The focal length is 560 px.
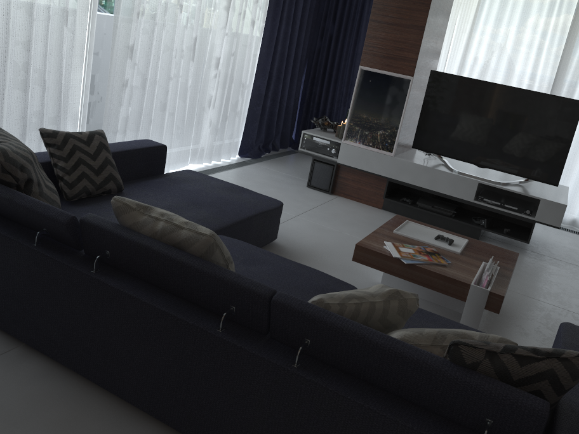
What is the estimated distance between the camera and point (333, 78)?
6440 mm

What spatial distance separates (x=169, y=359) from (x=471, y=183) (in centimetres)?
337

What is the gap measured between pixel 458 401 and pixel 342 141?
3669 millimetres

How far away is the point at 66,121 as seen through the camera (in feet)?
12.5

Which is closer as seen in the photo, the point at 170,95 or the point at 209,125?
the point at 170,95

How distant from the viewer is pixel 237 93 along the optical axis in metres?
5.46

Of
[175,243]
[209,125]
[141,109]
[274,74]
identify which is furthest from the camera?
[274,74]

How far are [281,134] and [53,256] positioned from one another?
4.73 m

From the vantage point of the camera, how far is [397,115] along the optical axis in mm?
4786

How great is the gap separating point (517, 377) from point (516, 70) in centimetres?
487

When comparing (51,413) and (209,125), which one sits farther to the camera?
(209,125)

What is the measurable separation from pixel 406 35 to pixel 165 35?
6.54ft

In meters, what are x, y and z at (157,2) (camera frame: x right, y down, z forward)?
(-0.98, -1.59, 4.06)

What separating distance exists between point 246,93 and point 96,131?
2719 millimetres

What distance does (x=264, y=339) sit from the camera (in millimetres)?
1831

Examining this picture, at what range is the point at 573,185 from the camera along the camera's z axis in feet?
18.5

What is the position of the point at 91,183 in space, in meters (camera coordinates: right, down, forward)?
(-1.06, -0.18, 2.99)

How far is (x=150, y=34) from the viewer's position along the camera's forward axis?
4124 millimetres

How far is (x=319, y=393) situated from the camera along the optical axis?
167 centimetres

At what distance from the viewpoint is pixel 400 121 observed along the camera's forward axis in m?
4.77

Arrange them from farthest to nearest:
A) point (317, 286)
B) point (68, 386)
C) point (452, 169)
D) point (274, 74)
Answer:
point (274, 74), point (452, 169), point (317, 286), point (68, 386)

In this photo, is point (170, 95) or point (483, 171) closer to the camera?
point (170, 95)

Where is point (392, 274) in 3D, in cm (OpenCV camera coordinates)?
(55, 31, 304)
